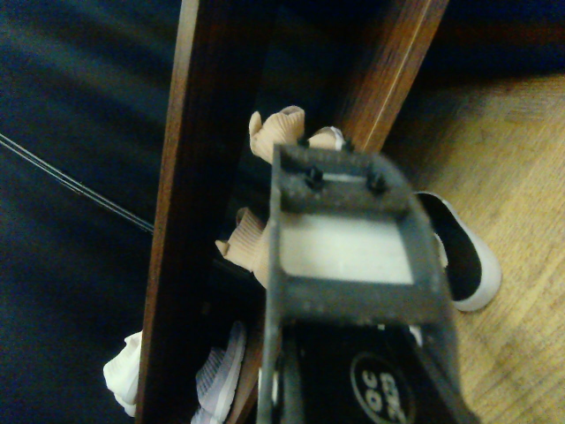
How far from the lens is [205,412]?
33.1 centimetres

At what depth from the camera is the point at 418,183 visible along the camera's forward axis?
0.285m

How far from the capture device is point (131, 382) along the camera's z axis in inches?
12.44

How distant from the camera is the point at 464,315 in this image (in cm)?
18.8

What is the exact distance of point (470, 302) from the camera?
0.177m

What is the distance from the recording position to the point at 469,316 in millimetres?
184

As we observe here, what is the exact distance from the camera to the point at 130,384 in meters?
0.315
